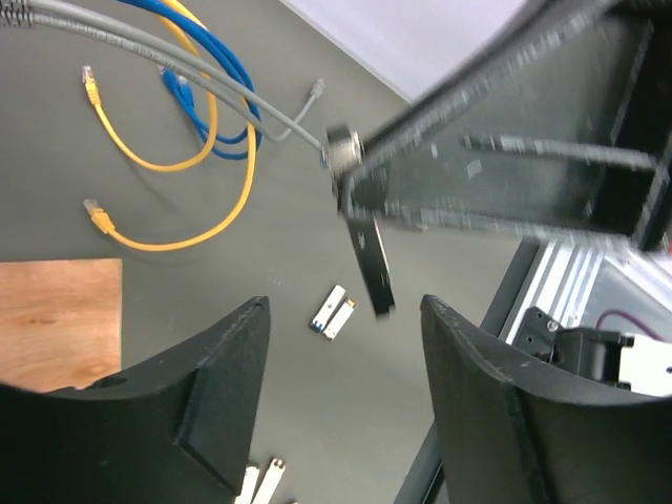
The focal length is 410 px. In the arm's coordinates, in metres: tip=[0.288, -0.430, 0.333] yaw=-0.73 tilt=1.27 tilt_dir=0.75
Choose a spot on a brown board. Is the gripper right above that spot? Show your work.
Brown board: pixel (59, 305)
Where the gripper would land: (344, 305)
Offset right in the picture ≈ -0.192 m
Offset up in the picture ≈ 0.059 m
Picture right, in the arm's axes = (cos(yaw), sin(yaw)) = (cos(-0.73), sin(-0.73)) = (0.745, -0.667)
Picture up, in the arm's axes = (-sin(yaw), cos(yaw)) = (0.667, 0.745)
Move = offset right × picture right + offset up × picture up = -0.192 × (0.745, -0.667) + 0.059 × (0.667, 0.745) = (-0.104, 0.172) m
New position = tip + move = (0.288, -0.430) + (-0.104, 0.172) = (0.184, -0.258) m
Distance to move = √((-0.104)² + 0.172²) = 0.201 m
Lined up (within 0.02 m)? 0.201 ≥ 0.02, so no
